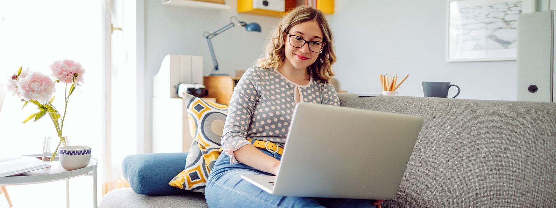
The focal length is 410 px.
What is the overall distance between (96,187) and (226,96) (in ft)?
4.91

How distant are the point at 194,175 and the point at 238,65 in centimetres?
226

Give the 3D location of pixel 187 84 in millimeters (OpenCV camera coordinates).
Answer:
(-618, -133, 2819)

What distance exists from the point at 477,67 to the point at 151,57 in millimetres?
2360

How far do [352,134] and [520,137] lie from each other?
1.97 feet

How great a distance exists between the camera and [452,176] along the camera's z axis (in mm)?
1243

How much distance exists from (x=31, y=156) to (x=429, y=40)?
2.65 metres

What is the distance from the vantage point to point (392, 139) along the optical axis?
0.94 metres

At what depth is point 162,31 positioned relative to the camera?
3175mm

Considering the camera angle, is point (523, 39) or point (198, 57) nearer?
point (523, 39)

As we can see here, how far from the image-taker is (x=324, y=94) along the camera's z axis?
1571 mm

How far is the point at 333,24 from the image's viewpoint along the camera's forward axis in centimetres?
379

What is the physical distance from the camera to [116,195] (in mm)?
1512

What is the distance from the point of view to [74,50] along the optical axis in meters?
2.81

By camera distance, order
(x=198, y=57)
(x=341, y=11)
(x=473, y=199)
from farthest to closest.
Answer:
(x=341, y=11), (x=198, y=57), (x=473, y=199)

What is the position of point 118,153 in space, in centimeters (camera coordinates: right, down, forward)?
(-118, 37, 304)

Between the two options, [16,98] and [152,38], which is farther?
[152,38]

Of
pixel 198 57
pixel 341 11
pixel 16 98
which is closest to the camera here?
pixel 16 98

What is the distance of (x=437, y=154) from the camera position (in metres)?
1.30

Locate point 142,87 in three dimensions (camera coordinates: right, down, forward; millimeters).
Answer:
(-1024, -128, 3116)

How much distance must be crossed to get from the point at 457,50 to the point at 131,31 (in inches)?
93.1

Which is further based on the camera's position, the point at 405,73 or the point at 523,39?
the point at 405,73

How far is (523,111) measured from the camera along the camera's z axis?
1.20m
